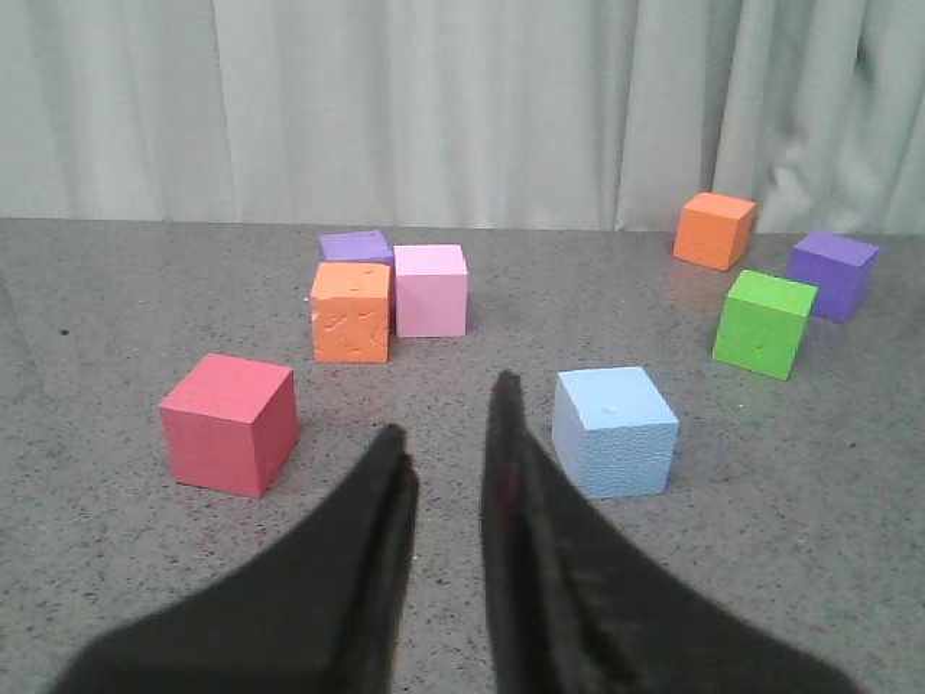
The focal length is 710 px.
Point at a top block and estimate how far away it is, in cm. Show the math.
Pixel: (714, 227)
Endpoints: (679, 221), (749, 238)
Apparent span = √((749 - 679)² + (238 - 221)²) = 72 px
True span ≈ 8.2 cm
Depth = focal length × true span / apparent span = 710 × 8.2 / 72 = 80.9 cm
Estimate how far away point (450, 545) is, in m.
0.418
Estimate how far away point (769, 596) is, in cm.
39.5
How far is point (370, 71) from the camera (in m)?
0.754
